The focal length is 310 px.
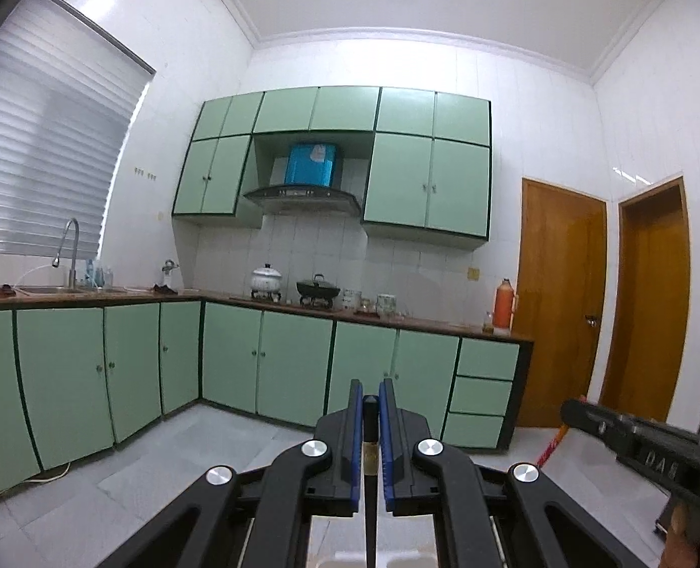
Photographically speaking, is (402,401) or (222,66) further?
(222,66)

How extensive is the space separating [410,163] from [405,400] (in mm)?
1467

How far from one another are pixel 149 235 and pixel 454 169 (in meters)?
2.178

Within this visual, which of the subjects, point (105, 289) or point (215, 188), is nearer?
point (105, 289)

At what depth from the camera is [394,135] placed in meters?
1.857

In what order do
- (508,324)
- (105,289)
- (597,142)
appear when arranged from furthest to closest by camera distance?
1. (597,142)
2. (508,324)
3. (105,289)

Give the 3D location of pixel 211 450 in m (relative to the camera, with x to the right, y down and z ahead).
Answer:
(-0.767, 0.876, 1.365)

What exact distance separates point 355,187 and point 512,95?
1739mm

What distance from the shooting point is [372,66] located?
7.771 ft

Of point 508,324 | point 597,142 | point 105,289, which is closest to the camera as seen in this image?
point 105,289

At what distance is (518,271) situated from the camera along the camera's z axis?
2117mm

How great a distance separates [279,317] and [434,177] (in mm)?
1294

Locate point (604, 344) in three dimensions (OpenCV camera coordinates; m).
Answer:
(2.132, 0.463, 1.909)

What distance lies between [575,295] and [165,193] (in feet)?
11.009

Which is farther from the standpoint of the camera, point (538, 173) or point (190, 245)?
point (190, 245)

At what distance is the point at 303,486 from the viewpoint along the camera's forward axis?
61 mm

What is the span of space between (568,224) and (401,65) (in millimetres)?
2062

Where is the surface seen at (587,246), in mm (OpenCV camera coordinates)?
(1965, -364, 2011)

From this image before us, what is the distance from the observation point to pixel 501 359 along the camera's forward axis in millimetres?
1607

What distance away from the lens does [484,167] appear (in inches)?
69.05

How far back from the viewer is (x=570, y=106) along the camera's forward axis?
6.755ft

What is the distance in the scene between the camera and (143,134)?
1.648 metres

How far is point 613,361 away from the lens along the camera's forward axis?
5.956ft
